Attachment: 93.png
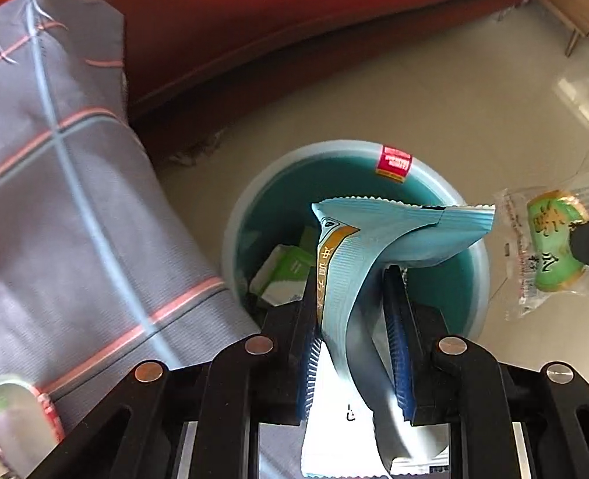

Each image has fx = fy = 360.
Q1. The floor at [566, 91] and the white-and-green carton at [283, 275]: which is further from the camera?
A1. floor

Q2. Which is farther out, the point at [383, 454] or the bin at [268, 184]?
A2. bin at [268, 184]

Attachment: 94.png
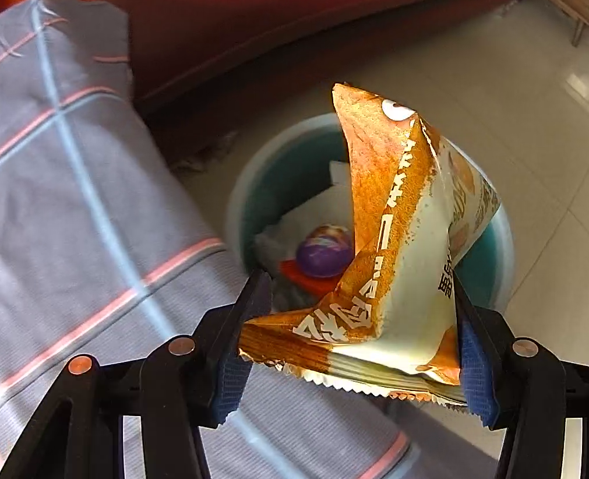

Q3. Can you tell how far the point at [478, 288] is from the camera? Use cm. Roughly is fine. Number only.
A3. 28

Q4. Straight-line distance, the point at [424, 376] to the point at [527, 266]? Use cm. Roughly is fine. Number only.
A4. 79

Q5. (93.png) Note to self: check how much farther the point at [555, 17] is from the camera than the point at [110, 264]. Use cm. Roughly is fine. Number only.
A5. 105

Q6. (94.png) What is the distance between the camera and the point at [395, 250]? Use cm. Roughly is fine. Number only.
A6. 8

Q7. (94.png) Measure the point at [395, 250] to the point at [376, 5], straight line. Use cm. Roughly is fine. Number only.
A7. 64

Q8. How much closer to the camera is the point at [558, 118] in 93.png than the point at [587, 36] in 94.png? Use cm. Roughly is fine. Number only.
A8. 20

